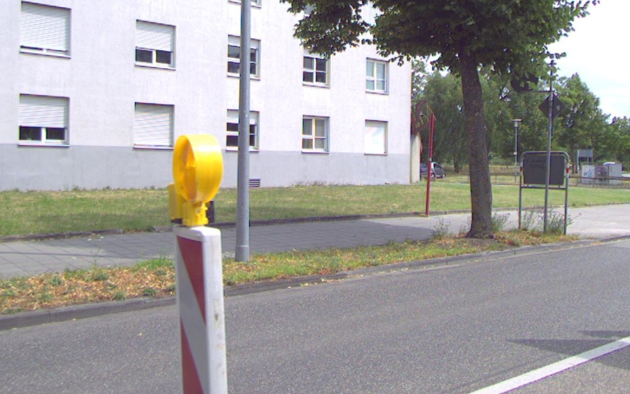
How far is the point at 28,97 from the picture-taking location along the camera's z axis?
17.9m

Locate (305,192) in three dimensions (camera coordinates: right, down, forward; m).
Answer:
(-0.32, -0.14, 19.15)

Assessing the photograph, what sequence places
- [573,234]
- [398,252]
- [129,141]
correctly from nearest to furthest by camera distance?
[398,252] → [573,234] → [129,141]

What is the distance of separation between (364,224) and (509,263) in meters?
3.78

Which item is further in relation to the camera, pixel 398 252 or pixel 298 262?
pixel 398 252

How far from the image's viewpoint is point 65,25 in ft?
60.7

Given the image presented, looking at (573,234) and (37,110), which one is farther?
(37,110)

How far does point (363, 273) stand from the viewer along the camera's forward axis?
8560 millimetres

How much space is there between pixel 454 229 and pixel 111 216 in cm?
669

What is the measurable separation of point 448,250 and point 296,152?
1544 cm

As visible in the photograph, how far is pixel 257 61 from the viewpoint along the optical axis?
23599 millimetres

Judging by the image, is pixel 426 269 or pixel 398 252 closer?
pixel 426 269

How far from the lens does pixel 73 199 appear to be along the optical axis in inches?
571

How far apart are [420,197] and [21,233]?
470 inches

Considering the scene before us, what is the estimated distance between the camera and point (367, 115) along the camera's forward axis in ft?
92.6

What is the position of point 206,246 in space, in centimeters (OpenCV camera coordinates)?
(-172, 74, 962)

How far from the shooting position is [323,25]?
1202cm

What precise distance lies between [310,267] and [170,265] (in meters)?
1.86

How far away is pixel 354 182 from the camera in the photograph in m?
24.5

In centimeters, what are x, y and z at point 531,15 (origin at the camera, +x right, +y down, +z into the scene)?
(389, -315, 1120)

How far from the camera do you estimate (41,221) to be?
1088 centimetres

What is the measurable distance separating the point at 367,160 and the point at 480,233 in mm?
16668

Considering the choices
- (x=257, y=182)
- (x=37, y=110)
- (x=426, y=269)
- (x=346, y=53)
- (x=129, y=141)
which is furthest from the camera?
(x=346, y=53)
